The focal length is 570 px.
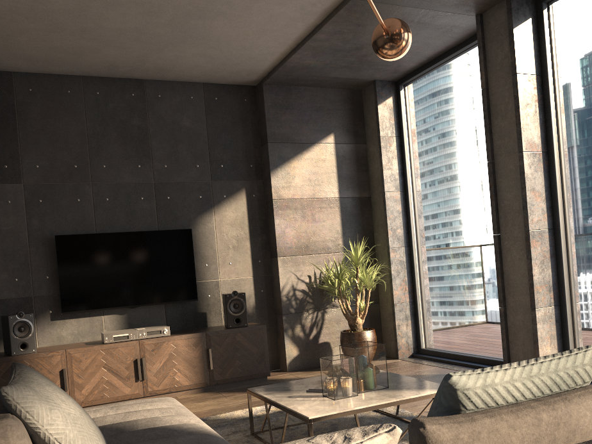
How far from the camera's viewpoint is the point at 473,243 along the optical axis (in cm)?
532

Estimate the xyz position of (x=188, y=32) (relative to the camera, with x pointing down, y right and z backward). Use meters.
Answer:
(-1.53, -0.88, -4.79)

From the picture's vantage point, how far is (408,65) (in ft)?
19.2

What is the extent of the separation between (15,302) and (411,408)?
3.56 m

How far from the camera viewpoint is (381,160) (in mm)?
6160

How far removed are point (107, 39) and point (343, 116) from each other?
2.64 m

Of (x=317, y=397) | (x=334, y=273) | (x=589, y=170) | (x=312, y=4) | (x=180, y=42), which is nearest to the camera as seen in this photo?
(x=317, y=397)

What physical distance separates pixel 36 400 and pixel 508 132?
13.0 feet

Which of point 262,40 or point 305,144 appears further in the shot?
point 305,144

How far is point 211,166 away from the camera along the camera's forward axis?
591 cm

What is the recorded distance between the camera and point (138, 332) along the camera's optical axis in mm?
4958

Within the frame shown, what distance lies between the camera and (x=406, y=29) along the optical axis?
8.98ft

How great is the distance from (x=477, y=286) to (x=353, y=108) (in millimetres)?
2449

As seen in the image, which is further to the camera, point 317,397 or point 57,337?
point 57,337

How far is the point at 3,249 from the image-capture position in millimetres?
5033

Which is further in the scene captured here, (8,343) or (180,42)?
(180,42)

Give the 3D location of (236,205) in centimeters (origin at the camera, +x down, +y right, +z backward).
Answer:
(-16, -63, -597)

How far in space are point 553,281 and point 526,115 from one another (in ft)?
4.26

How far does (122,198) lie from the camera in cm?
551

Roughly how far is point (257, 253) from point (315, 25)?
2.33m

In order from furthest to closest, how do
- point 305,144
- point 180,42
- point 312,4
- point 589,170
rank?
point 305,144
point 180,42
point 312,4
point 589,170

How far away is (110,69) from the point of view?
542 cm

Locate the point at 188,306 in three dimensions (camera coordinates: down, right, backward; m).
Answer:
(0.85, -1.09, -5.64)
